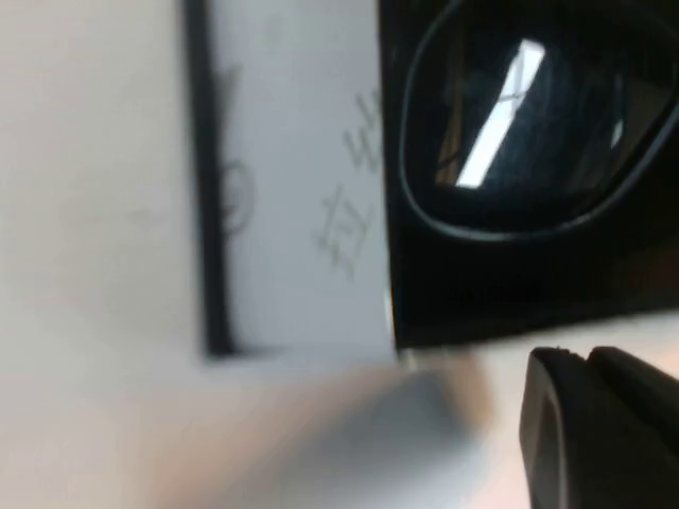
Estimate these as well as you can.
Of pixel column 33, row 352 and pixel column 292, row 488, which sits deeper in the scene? Pixel column 292, row 488
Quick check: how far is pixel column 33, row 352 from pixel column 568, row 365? 0.09 m
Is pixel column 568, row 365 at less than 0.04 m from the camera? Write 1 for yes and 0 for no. 0
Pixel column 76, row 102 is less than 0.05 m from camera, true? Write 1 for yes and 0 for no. 0
